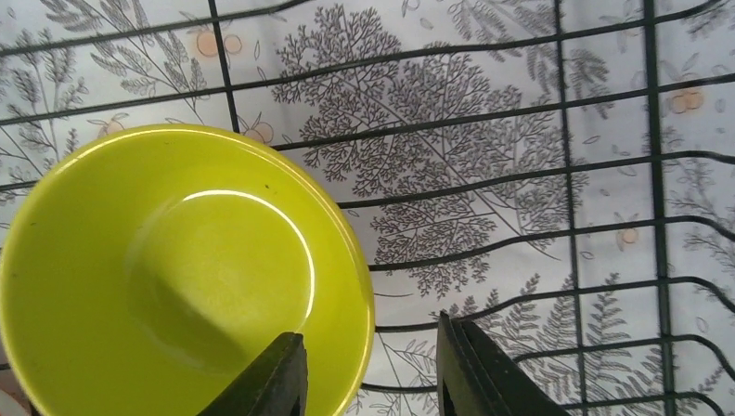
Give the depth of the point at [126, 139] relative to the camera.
4.4 inches.

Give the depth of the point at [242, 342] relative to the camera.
6.6 inches.

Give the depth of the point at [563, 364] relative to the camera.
7.8 inches.

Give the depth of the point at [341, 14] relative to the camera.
7.0 inches.

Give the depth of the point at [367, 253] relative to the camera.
7.5 inches.

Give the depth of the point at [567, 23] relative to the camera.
7.0 inches.

